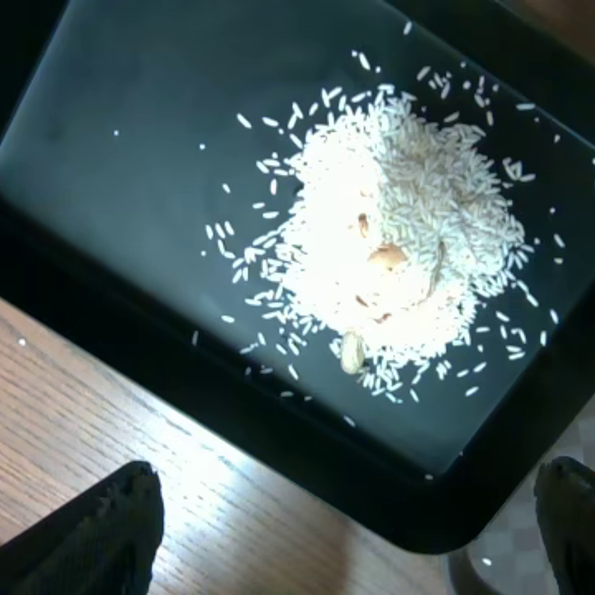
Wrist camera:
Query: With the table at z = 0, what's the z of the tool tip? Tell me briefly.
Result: The fingertips are 14.7 centimeters off the table.
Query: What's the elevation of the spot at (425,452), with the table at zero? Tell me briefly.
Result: The spot at (425,452) is 0.0 centimeters above the table.
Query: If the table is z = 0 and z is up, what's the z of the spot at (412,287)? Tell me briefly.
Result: Relative to the table, the height of the spot at (412,287) is 1.7 centimeters.
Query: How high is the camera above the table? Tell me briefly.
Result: The lens's height over the table is 23.4 centimeters.
